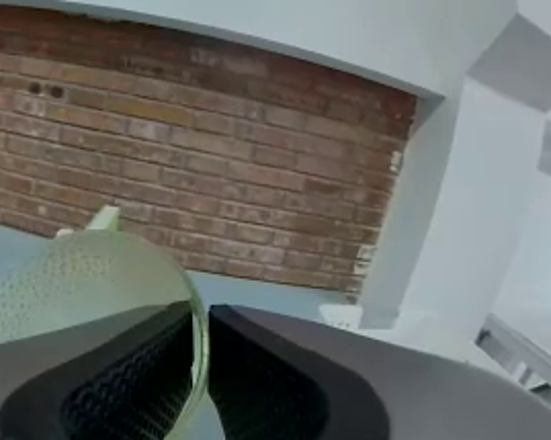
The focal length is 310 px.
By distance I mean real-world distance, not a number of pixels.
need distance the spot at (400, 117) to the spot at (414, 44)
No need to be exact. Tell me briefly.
approx 25 cm
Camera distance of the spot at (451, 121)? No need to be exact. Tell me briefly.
81 cm from the camera.
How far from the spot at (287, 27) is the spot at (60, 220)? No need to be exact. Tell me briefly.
Close to 83 cm.
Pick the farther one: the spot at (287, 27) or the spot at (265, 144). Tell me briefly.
The spot at (265, 144) is the farther one.
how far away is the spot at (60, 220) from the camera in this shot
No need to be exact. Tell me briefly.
Maybe 78 cm.
